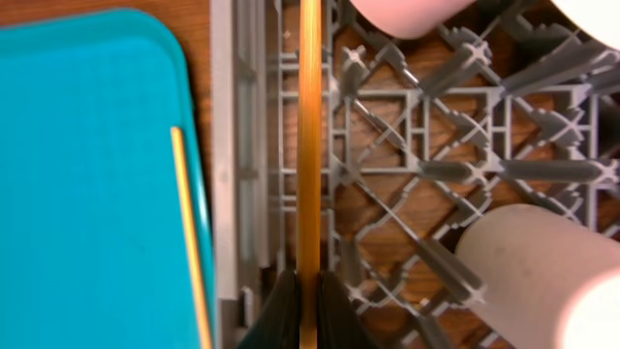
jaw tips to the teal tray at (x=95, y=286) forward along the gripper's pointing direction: 11 centimetres
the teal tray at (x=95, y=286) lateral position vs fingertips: 17 centimetres to the left
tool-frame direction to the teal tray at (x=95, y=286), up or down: down
